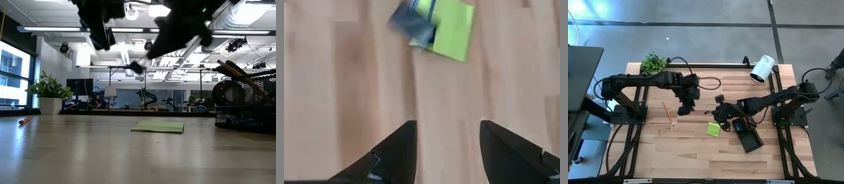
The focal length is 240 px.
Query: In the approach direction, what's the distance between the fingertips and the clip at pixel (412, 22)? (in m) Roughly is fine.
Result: 0.20 m
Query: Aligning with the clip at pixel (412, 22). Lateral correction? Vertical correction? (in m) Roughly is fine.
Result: Left: 0.03 m, up: 0.03 m
